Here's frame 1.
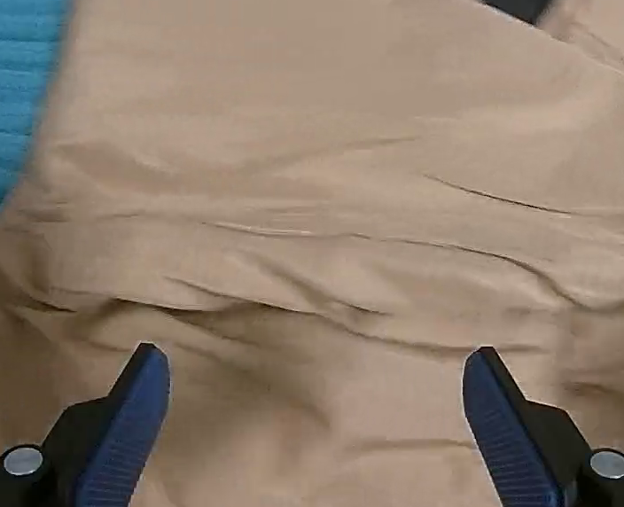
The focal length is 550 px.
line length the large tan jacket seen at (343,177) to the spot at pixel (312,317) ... 61 millimeters.
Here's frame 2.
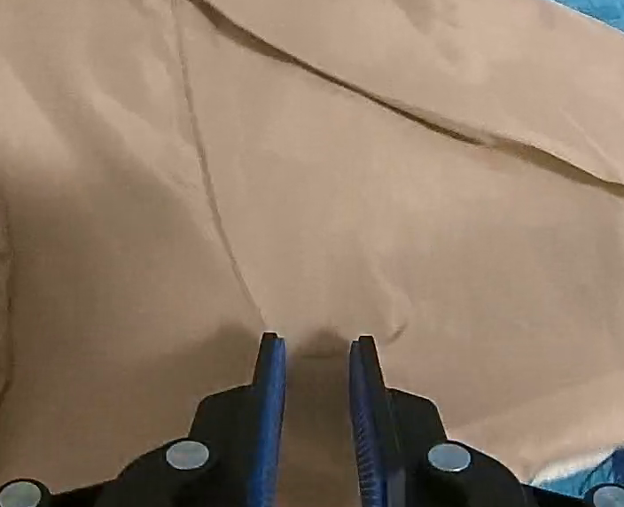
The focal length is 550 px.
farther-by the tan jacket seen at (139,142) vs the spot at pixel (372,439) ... 60 millimeters.
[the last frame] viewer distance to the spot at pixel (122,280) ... 139 millimeters.
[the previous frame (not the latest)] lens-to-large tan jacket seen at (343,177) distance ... 223 millimeters.
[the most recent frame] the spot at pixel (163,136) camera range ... 146 millimeters.
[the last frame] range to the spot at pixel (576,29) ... 167 millimeters.
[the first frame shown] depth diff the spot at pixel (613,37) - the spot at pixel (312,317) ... 83 millimeters.
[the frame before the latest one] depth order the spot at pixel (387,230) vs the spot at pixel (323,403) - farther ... The spot at pixel (387,230).
